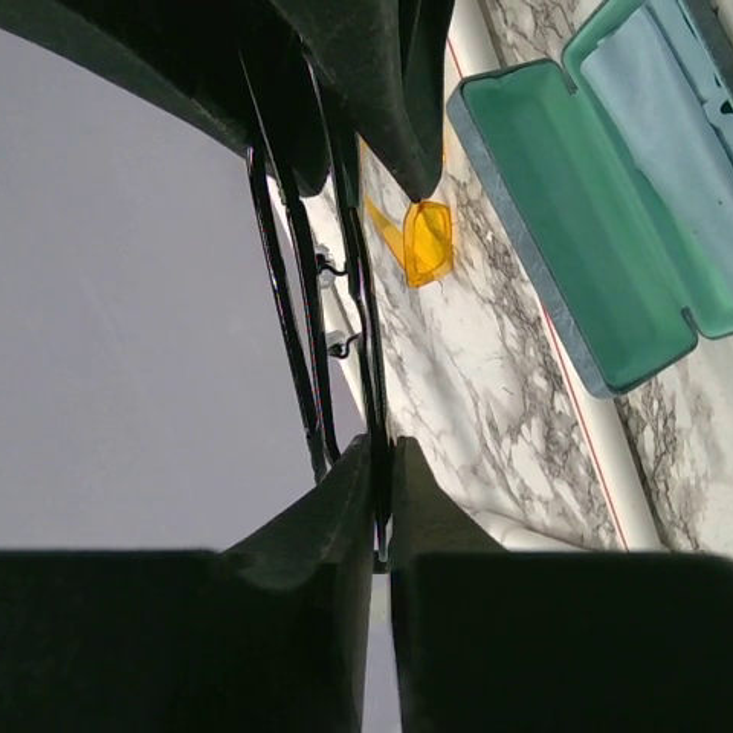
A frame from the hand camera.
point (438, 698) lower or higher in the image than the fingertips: lower
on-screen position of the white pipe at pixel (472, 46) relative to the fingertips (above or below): above
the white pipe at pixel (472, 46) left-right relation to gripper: right
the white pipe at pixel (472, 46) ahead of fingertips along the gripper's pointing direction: 11 in
